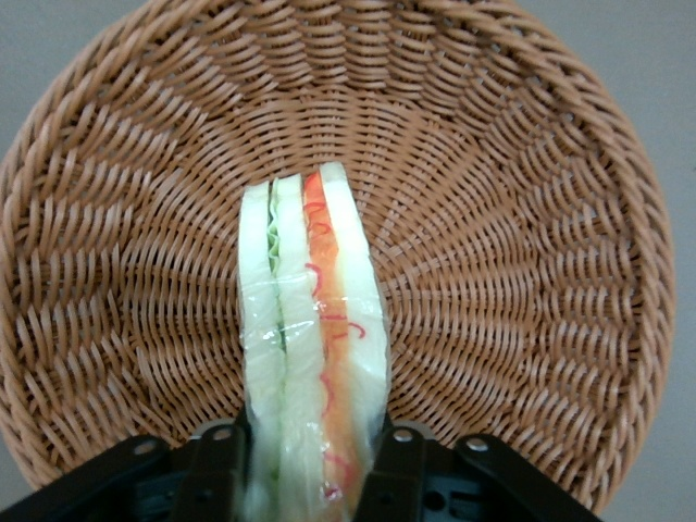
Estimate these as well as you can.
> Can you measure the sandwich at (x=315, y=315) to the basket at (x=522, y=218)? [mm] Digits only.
135
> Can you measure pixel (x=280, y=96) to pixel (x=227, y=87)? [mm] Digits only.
26
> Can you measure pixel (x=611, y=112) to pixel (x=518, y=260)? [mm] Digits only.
80
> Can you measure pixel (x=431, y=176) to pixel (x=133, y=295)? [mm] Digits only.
164
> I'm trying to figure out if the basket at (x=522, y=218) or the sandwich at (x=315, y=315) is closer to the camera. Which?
sandwich
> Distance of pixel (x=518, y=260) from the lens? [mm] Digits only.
222
